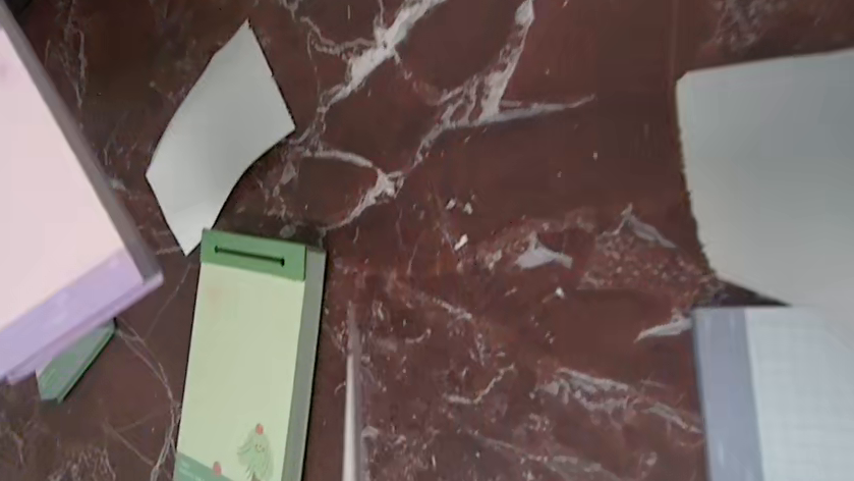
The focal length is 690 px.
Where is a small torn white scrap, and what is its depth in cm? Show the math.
Location: (230, 119)
Opposite edges: (160, 206), (271, 72)
Size in the image = √((271 - 160)² + (206 - 72)²) = 174 px
Physical size ≈ 12.0 cm
Distance from the camera = focal length · physical size / size in the image = 690 · 12.0 / 174 = 47.6 cm
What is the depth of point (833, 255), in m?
0.215
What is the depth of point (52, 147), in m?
0.302
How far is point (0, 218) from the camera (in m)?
0.308
